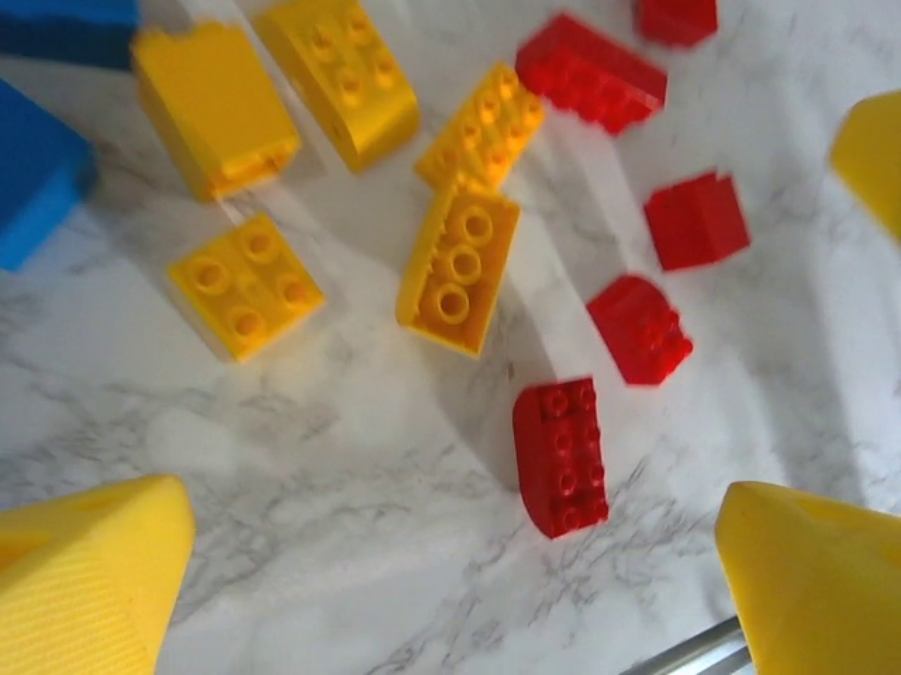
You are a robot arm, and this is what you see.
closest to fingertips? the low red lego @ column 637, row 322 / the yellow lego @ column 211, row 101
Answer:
the yellow lego
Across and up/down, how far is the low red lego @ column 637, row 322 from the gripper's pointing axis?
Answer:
0.082 m to the right / 0.046 m down
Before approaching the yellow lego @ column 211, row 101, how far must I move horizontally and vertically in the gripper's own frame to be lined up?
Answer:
0.071 m to the left / 0.054 m up
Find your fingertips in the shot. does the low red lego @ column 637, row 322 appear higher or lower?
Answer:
higher
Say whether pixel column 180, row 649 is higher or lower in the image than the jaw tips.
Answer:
lower
